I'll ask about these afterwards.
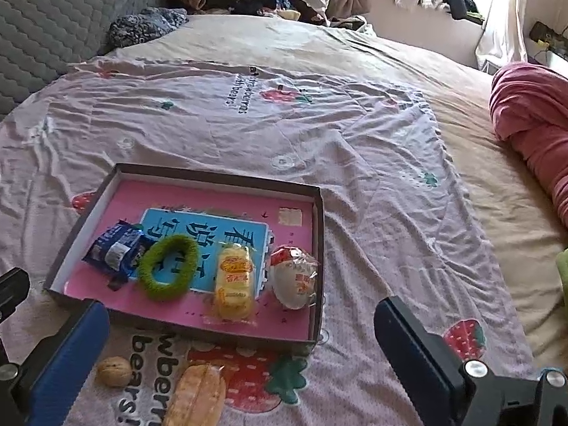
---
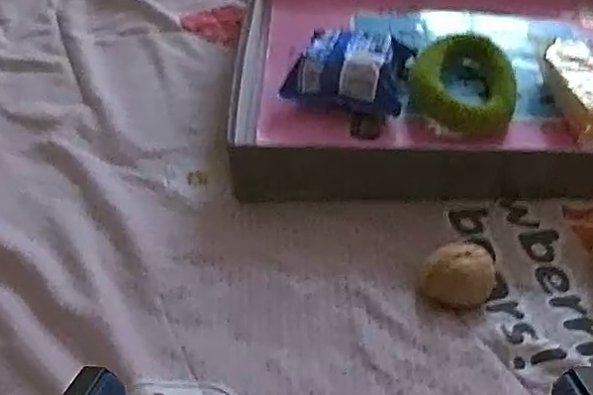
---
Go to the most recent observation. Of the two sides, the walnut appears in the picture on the right.
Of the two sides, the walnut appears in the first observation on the left.
